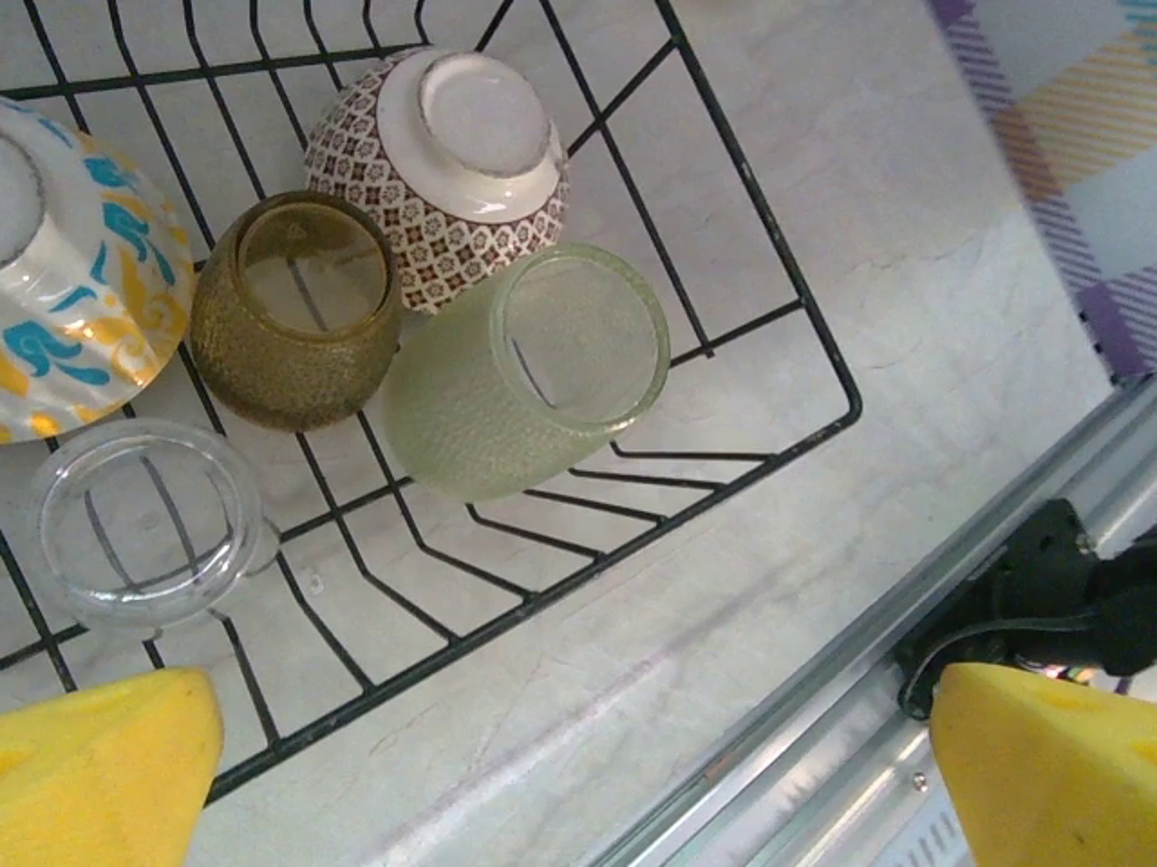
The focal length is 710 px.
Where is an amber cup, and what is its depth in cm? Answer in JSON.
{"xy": [295, 324], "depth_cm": 20.9}
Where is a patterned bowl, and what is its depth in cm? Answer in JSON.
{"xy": [440, 143], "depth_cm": 25.4}
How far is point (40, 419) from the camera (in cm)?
23.2
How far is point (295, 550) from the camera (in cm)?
29.0
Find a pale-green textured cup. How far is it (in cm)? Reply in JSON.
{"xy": [545, 362], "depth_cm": 20.0}
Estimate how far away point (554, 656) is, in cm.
32.7
